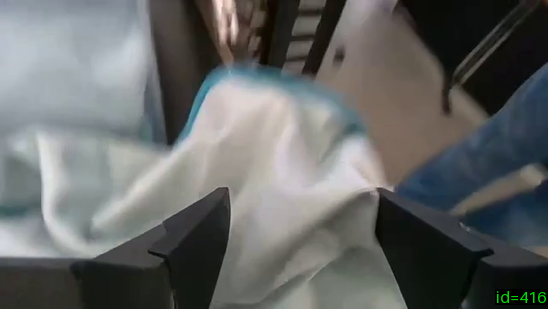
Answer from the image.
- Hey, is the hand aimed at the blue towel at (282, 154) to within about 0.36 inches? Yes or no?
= no
